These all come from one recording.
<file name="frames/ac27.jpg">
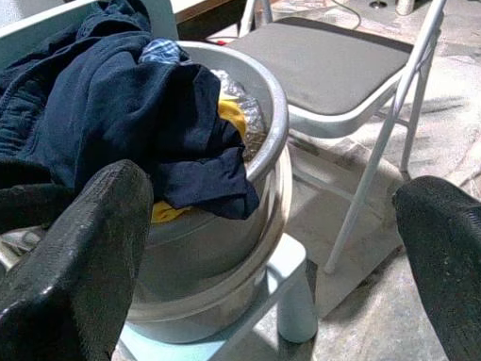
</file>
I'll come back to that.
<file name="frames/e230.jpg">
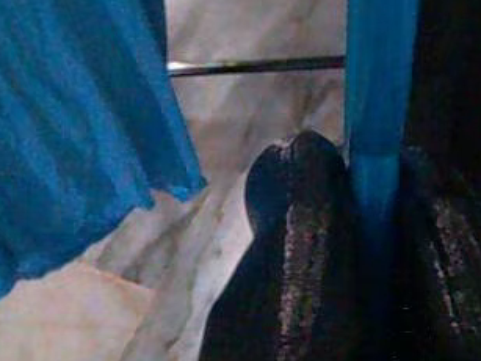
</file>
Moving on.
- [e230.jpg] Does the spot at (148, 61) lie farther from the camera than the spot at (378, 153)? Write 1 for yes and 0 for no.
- 1
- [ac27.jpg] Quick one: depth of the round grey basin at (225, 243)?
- approximately 14.6 inches
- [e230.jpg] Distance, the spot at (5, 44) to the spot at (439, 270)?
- approximately 18.8 inches
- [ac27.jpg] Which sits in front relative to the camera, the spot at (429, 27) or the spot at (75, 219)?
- the spot at (75, 219)
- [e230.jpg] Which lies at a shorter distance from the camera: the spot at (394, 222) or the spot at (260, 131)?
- the spot at (394, 222)
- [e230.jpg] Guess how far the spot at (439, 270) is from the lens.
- approximately 2.6 inches
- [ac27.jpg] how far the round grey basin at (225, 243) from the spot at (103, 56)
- approximately 7.9 inches
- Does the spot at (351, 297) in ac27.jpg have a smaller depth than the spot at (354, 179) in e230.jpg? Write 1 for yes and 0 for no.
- 0
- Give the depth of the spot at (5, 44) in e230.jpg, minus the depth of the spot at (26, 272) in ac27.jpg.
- 16.8 inches
